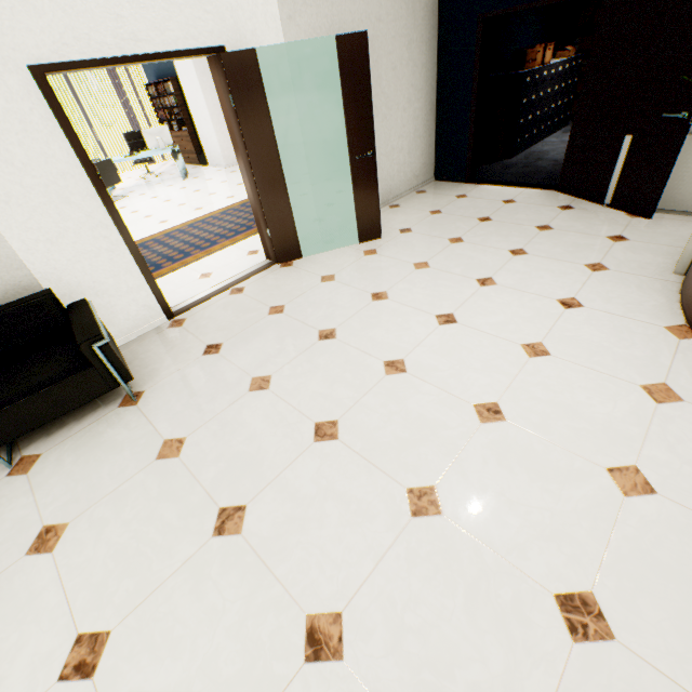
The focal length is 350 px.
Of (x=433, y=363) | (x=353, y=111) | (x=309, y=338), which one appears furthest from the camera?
(x=353, y=111)

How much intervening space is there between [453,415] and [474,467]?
37 cm

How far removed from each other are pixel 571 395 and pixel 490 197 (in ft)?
13.3

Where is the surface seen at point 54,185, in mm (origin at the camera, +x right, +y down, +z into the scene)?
(-2249, -1239, 2670)

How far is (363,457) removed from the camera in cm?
209

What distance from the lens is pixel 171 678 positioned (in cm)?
142

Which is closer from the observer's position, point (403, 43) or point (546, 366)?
point (546, 366)

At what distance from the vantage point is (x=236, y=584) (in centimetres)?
166

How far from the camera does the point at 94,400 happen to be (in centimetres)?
283

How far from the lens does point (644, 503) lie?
1.69 metres

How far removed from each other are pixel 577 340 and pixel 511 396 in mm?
828

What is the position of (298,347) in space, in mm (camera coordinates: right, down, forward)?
(-410, 14, 3016)

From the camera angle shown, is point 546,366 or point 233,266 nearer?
point 546,366

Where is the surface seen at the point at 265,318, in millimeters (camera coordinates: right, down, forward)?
(-804, -275, 3455)

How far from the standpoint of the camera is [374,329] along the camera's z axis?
3.08 metres

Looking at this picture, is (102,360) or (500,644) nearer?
(500,644)

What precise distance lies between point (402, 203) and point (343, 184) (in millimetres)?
1232

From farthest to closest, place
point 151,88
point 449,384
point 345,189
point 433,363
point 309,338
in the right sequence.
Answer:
point 151,88, point 345,189, point 309,338, point 433,363, point 449,384

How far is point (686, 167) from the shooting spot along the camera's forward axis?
375 centimetres

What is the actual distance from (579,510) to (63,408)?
10.7ft

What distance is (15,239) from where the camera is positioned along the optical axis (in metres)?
2.62

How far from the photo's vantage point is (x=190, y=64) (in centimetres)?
863

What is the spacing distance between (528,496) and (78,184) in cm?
384
